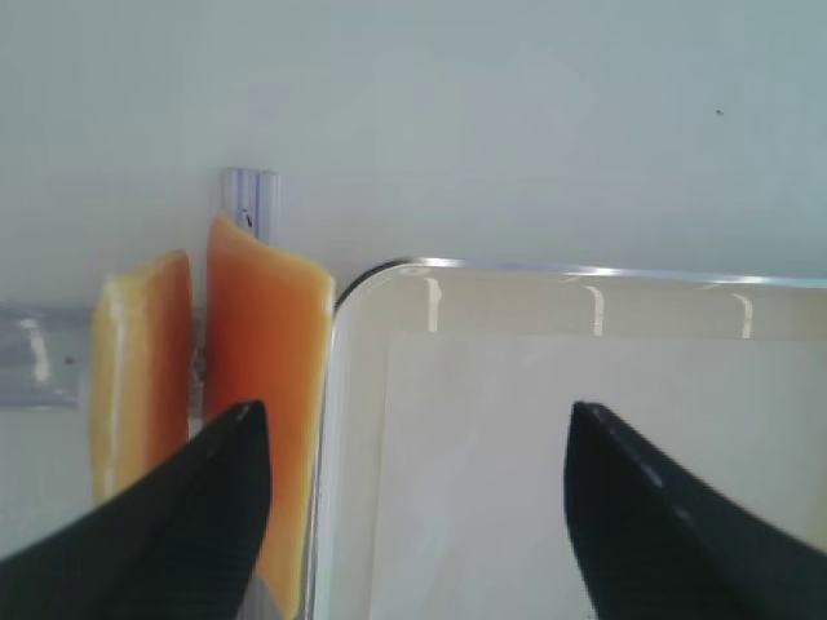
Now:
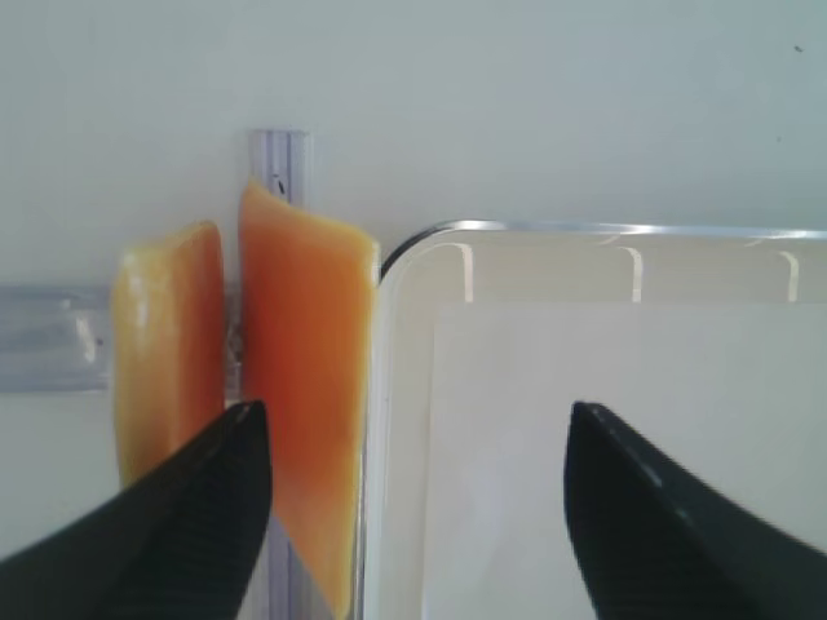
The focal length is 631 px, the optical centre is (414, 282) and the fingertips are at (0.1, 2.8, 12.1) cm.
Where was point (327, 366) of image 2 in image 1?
[284, 386]
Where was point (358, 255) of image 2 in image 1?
[315, 287]
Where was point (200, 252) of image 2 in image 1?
[173, 280]
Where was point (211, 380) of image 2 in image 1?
[177, 398]
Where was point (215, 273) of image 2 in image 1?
[184, 299]
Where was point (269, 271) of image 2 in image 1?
[234, 299]
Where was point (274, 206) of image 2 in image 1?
[242, 238]
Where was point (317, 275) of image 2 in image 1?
[277, 304]
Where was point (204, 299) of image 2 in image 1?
[175, 323]
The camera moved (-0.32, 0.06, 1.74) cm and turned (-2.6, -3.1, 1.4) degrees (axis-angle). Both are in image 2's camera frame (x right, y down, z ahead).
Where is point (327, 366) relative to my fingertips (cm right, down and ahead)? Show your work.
Same point in image 1: (284, 386)
Lens distortion: small
Corrected for the turn = (284, 386) rotated by (2.6, 3.1, -1.4) degrees = (322, 359)
Shift in y = 359 - 366 = -7 px, too small to triangulate
Depth: about 13.8 cm
Right of the camera = (x - centre x) * depth / focal length = (327 - 414) * 13.8 / 631 = -1.9 cm
Down from the camera = (y - centre y) * depth / focal length = (366 - 282) * 13.8 / 631 = 1.8 cm
From the fingertips = (right, down, depth) - fingertips = (-1.9, 1.8, 13.8) - (0.1, 2.8, 12.1) = (-2.0, -1.0, 1.7) cm
Between the fingers? no
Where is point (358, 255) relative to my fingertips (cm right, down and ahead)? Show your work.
Same point in image 1: (315, 287)
Lens distortion: small
Corrected for the turn = (315, 287) rotated by (2.6, 3.1, -1.4) degrees = (349, 260)
Shift in x = 349 - 358 = -9 px, too small to triangulate
Depth: about 12.5 cm
Right of the camera = (x - centre x) * depth / focal length = (358 - 414) * 12.5 / 631 = -1.1 cm
Down from the camera = (y - centre y) * depth / focal length = (255 - 282) * 12.5 / 631 = -0.5 cm
From the fingertips = (right, down, depth) - fingertips = (-1.1, -0.5, 12.5) - (0.1, 2.8, 12.1) = (-1.2, -3.3, 0.4) cm
Between the fingers? no
